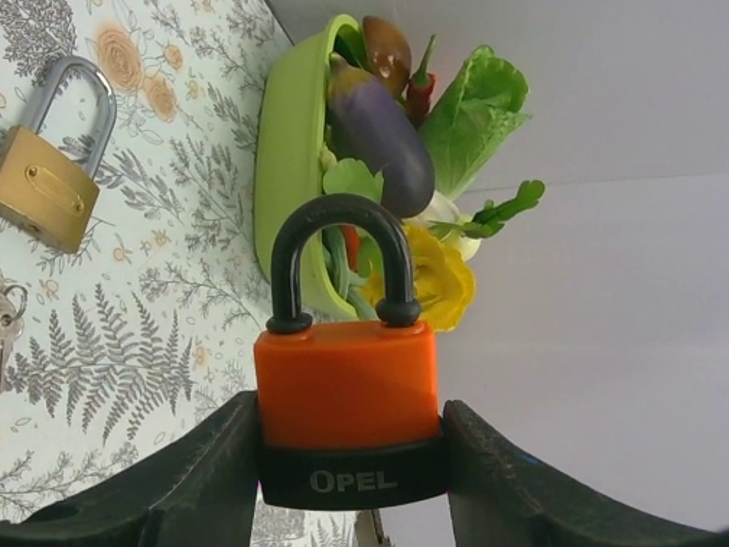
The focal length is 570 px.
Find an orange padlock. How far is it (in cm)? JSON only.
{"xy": [348, 400], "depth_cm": 12.8}
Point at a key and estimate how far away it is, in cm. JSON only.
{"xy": [2, 325], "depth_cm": 29.2}
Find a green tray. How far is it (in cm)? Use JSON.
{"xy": [287, 172], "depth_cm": 47.6}
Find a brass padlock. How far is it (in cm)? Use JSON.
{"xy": [38, 188], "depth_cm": 29.7}
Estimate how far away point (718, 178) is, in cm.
72.3
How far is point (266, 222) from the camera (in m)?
0.495
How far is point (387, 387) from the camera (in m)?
0.127
